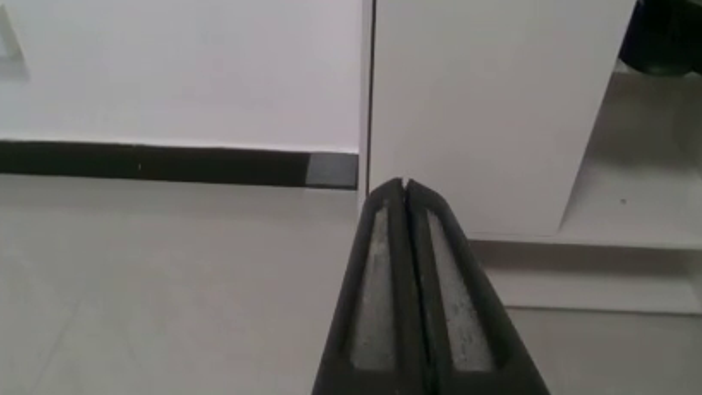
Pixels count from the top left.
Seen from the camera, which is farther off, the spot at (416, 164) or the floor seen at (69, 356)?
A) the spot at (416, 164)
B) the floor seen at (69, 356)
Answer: B)
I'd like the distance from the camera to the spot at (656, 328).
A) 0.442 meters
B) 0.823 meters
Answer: B)
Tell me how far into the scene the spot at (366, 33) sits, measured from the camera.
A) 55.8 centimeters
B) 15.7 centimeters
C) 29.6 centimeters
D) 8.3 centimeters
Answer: A)
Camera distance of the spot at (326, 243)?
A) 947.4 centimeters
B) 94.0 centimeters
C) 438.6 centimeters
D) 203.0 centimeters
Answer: B)
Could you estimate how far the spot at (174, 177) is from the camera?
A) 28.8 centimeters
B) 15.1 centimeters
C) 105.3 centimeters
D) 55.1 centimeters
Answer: C)
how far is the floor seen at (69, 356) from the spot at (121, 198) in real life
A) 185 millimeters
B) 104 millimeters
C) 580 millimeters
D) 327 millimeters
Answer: D)
